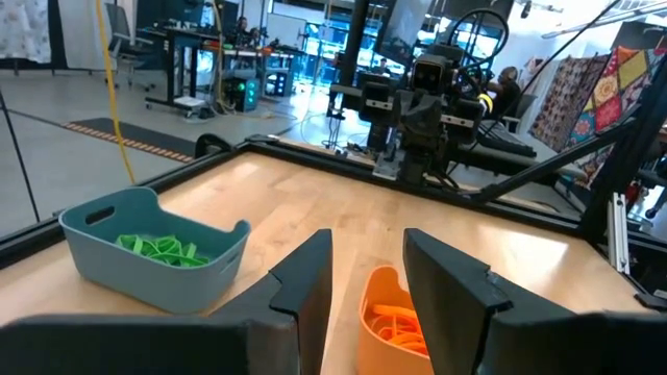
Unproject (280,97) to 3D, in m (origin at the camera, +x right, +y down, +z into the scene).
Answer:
(-0.768, -1.291, 4.669)

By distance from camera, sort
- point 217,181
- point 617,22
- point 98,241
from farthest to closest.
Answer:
1. point 617,22
2. point 217,181
3. point 98,241

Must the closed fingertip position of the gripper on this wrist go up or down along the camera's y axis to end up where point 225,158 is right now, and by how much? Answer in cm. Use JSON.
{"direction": "up", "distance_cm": 8.1}

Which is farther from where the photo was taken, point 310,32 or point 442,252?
point 310,32

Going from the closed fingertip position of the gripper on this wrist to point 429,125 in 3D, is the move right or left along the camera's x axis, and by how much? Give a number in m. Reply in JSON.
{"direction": "right", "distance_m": 0.129}

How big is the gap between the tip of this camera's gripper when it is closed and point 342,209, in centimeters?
45.5

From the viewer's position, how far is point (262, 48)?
4255 millimetres

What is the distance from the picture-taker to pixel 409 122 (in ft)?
1.53

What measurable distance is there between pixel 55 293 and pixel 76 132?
333.0 centimetres

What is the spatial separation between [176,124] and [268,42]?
5.364ft

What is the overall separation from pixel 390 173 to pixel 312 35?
13.131ft

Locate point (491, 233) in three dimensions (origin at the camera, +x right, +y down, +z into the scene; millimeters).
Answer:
(274, 76, 595)

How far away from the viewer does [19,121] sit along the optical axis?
284.8 centimetres

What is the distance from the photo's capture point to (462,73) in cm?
54.3

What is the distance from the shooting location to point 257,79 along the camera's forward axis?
4529 mm

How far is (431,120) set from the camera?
1.629 ft

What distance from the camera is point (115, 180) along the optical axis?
223.1 centimetres

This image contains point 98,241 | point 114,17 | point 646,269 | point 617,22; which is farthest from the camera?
point 114,17

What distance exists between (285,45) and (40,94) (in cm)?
277.5

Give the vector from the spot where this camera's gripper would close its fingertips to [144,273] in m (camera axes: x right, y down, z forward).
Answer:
(-0.164, 0.047, 0.159)

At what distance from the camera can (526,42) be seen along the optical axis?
367.8 centimetres

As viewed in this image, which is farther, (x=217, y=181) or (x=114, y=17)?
(x=114, y=17)

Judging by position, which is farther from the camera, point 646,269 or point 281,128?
point 281,128

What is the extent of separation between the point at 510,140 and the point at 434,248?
1.05 metres

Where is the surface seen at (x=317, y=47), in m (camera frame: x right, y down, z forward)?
(-0.240, -1.805, 4.241)

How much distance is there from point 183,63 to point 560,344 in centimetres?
457.7

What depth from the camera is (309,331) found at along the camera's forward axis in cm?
6.8
